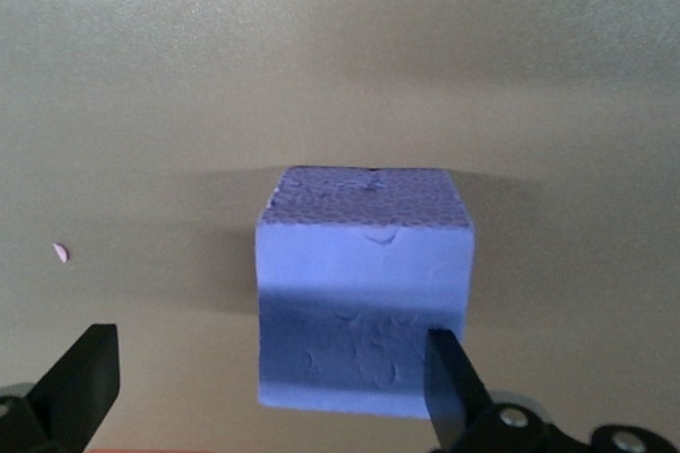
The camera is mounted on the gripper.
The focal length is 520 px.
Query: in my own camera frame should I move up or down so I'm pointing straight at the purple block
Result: up
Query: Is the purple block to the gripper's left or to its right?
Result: right
